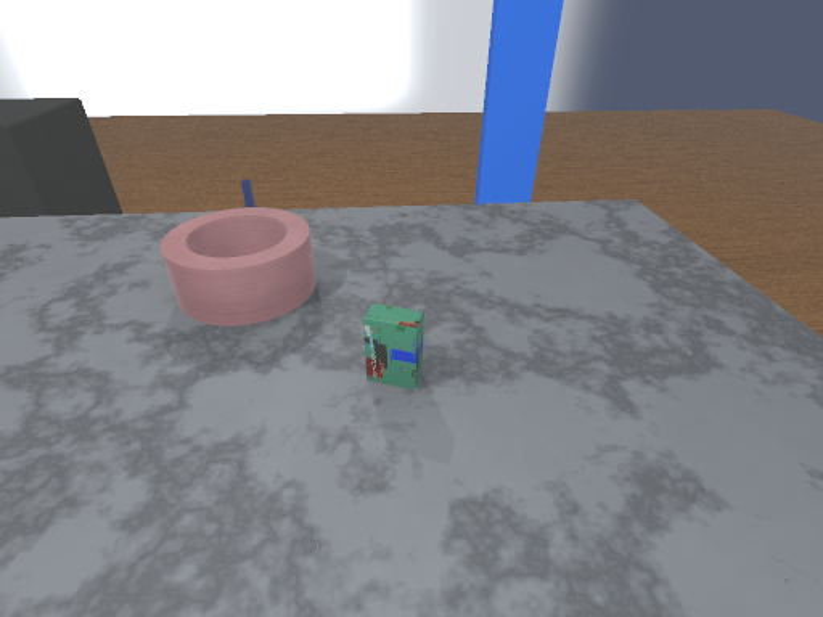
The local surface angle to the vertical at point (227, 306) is 0 degrees.
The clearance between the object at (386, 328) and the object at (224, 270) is 3.7 inches.
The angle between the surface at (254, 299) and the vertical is 0 degrees.
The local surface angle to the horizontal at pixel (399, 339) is 90 degrees.
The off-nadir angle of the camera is 55 degrees.
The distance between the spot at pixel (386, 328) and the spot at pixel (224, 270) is 5.1 inches.
